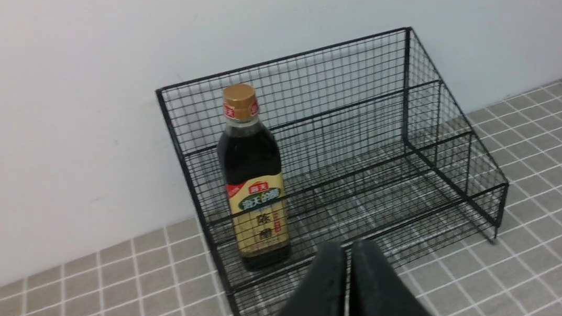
The bottle located at x=248, y=149 and the rack located at x=396, y=182 sit about 30 cm from each other.
The width of the bottle is 6 cm.
